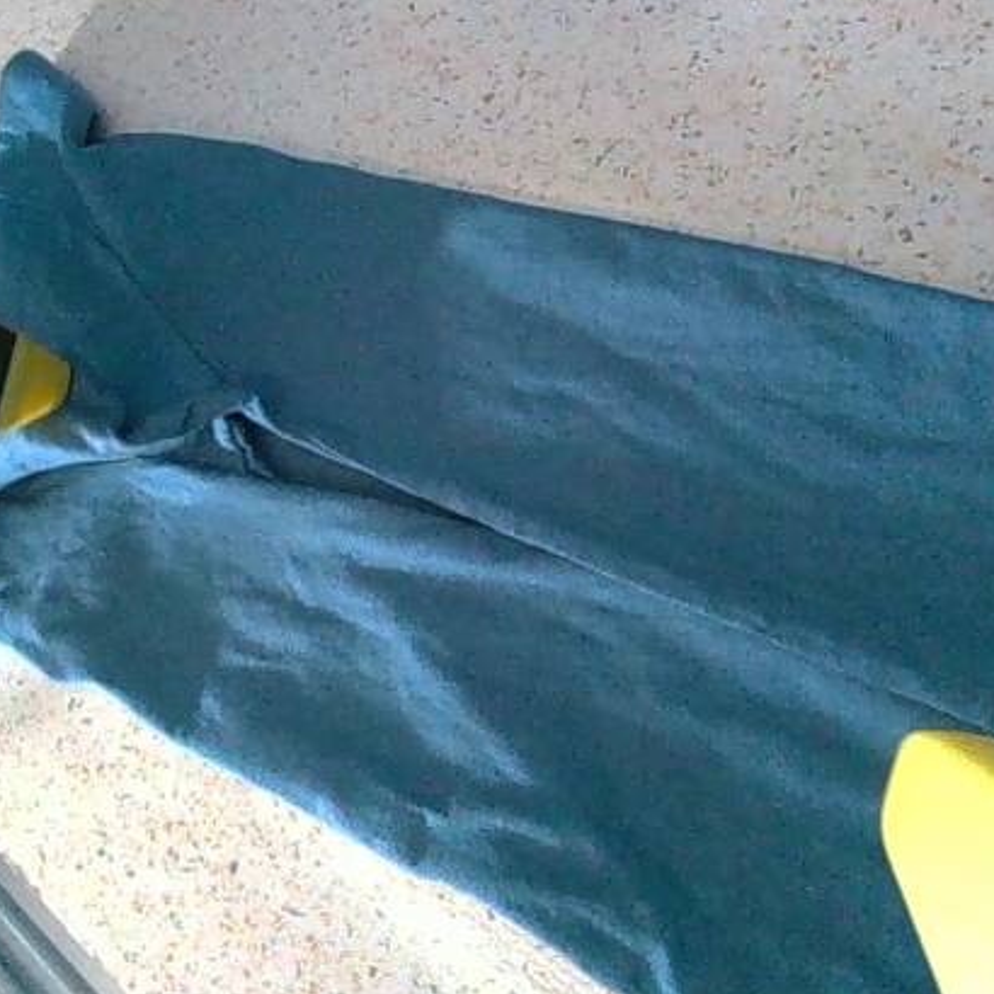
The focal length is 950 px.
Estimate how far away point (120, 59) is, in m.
0.460
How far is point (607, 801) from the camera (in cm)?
27.4
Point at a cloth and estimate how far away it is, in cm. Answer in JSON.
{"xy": [592, 517], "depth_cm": 29.6}
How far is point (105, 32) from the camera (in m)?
0.469
